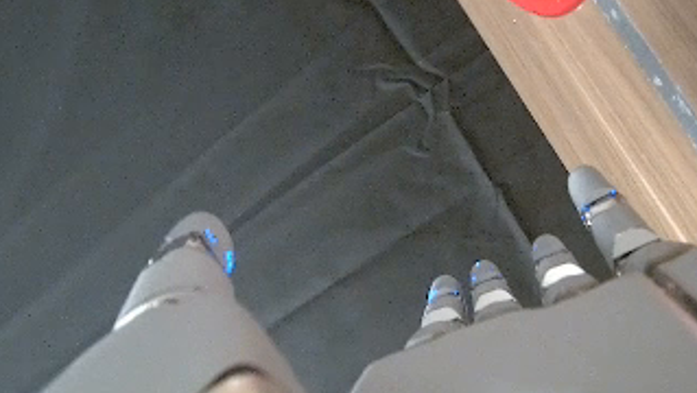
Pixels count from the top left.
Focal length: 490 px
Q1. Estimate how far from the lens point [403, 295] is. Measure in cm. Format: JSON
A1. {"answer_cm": 47.2}

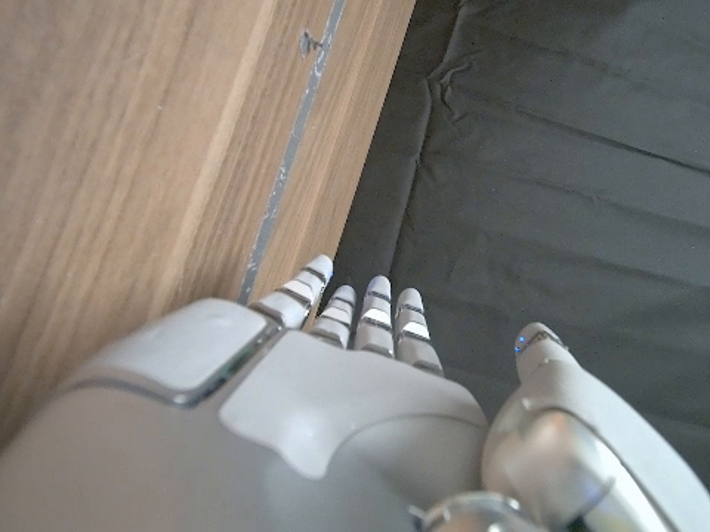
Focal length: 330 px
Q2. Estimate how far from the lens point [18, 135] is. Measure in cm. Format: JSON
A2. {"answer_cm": 9.9}

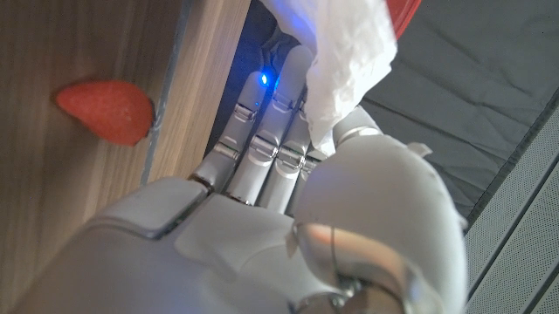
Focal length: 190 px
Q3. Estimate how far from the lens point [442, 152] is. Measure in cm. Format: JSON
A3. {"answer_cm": 55.0}

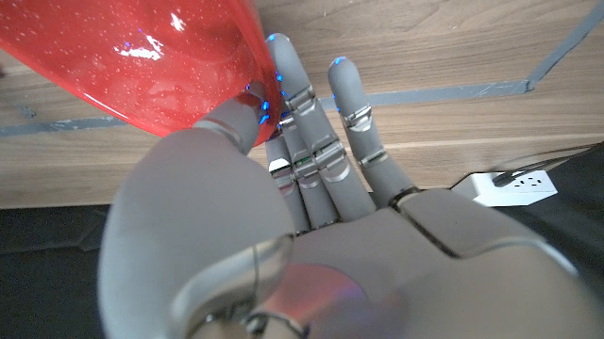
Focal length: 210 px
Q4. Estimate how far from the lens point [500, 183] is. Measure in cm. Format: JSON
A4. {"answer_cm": 39.0}

